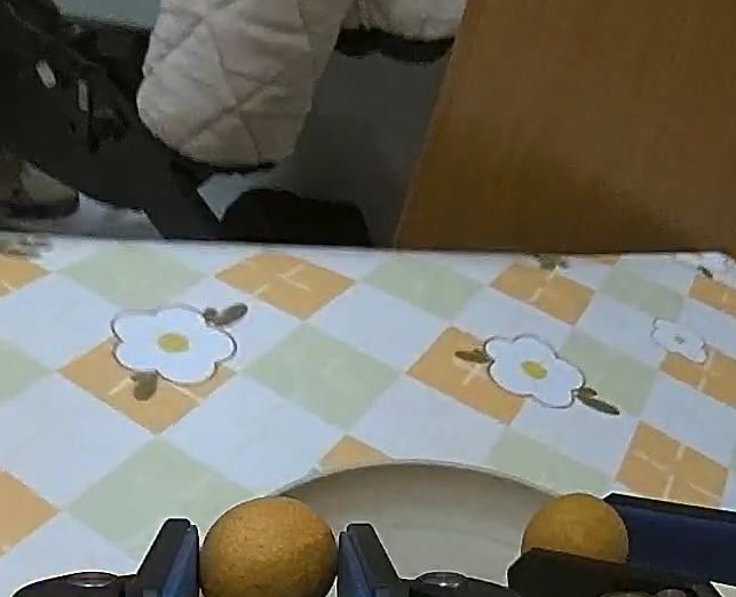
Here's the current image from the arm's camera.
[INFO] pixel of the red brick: red brick not visible
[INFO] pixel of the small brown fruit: (267,563)
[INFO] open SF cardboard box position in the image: not in frame
